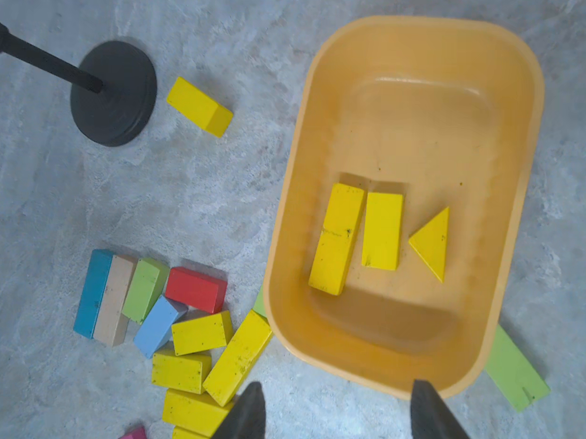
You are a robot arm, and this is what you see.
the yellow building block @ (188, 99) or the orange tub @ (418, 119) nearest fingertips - the orange tub
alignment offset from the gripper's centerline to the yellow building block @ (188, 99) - left: 15.5 cm / up: 4.0 cm
